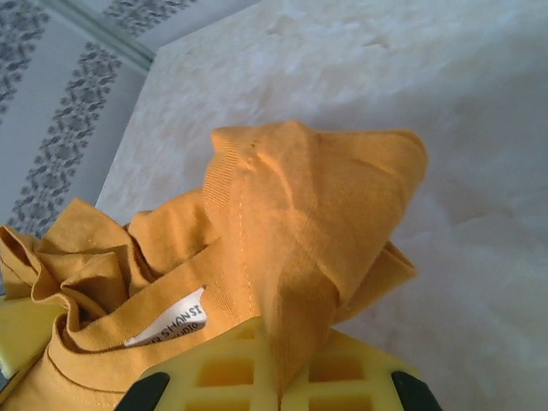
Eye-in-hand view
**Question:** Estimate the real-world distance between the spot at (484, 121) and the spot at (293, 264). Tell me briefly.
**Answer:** Roughly 0.202 m in a straight line.

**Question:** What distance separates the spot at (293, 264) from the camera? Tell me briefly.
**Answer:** Roughly 0.065 m from the viewpoint.

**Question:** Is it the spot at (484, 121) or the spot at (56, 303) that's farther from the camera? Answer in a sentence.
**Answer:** It would be the spot at (484, 121).

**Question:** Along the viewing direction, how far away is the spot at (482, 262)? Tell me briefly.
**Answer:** Roughly 0.185 m.

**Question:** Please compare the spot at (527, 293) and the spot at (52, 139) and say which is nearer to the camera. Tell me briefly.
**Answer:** Looks like the spot at (527, 293).

